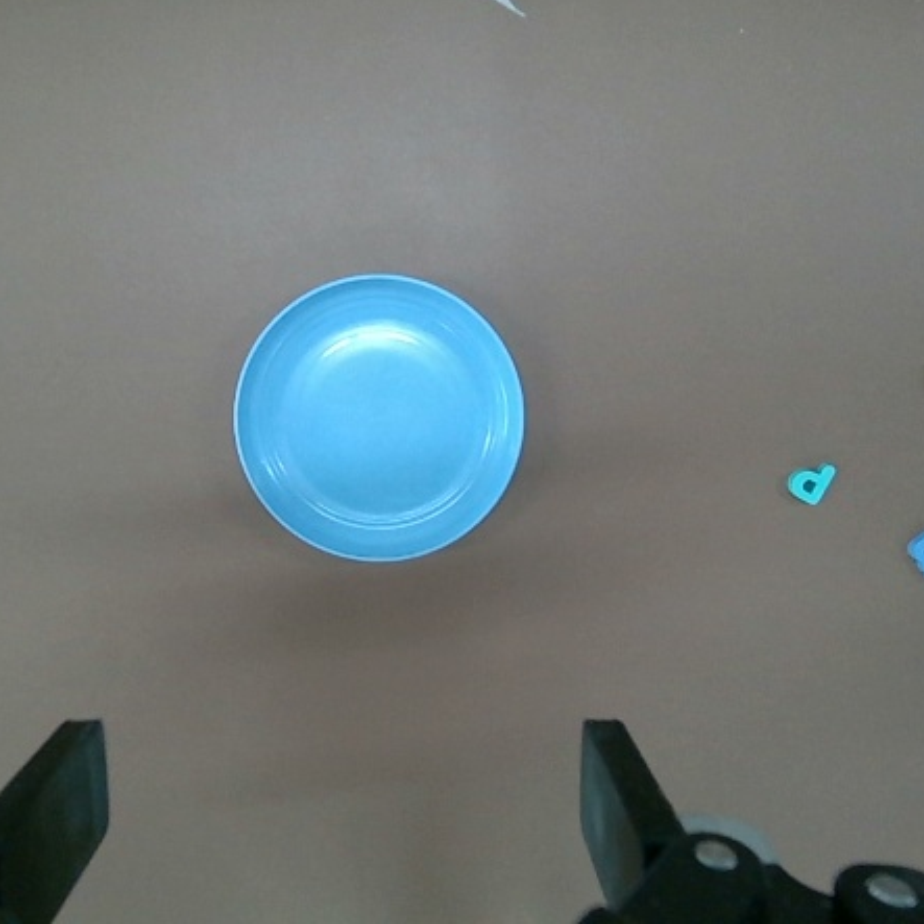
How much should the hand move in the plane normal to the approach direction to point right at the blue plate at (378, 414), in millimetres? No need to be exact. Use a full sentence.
The gripper should go 3 mm to the left and 40 mm up.
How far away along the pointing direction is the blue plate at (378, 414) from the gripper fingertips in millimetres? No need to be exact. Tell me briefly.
408 mm along the approach axis.
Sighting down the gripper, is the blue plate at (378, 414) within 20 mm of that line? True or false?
False
